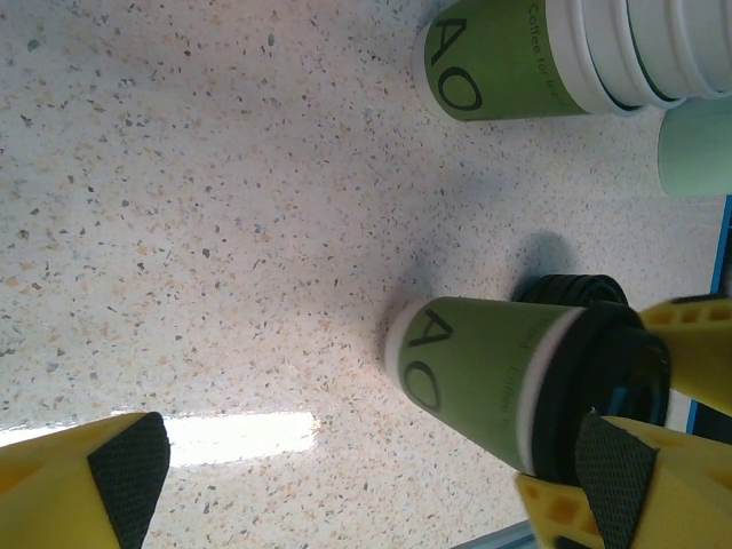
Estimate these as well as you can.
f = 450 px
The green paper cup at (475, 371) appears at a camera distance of 19.5 cm.
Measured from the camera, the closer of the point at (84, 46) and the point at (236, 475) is the point at (84, 46).
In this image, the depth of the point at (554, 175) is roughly 36.6 cm.
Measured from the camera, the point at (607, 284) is 32.9 cm away.
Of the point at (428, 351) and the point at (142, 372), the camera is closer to the point at (142, 372).
